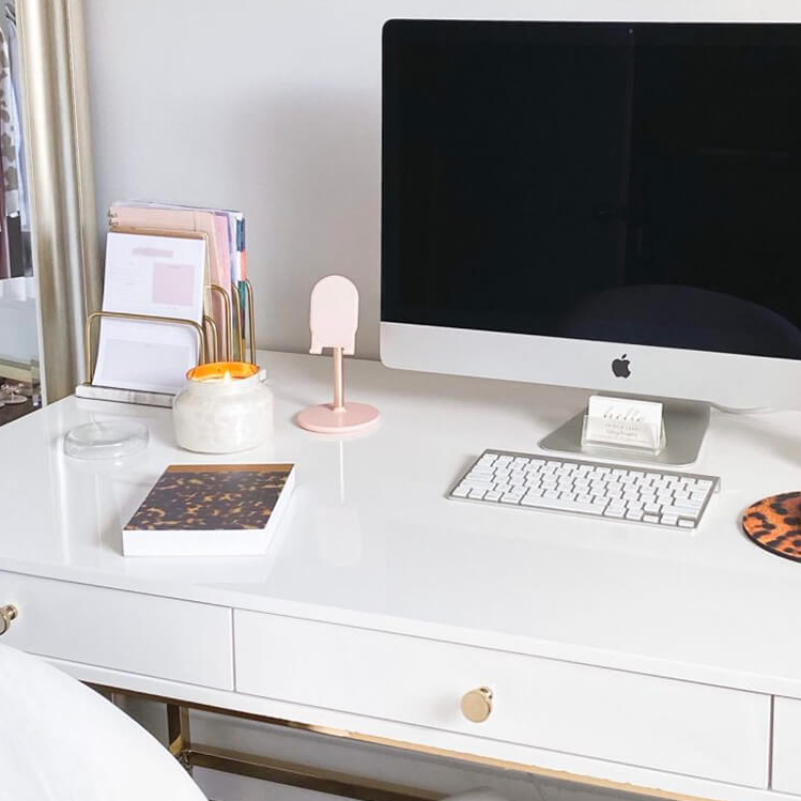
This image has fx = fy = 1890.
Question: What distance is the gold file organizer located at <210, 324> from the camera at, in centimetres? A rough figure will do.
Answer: 242 cm

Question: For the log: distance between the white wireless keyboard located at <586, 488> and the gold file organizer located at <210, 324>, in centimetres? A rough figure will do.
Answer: 61 cm

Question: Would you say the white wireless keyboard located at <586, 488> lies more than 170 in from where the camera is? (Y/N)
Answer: N

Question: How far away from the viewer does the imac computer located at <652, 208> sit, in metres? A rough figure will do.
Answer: 2.18 m

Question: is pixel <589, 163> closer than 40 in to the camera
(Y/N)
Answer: N

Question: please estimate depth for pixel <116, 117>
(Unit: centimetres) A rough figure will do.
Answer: 270 cm

